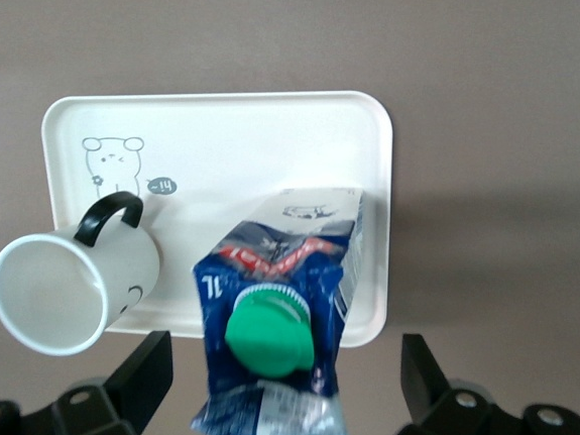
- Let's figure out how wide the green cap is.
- ~3.3 cm
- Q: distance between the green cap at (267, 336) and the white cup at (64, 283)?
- ~27.9 cm
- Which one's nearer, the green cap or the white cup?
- the green cap
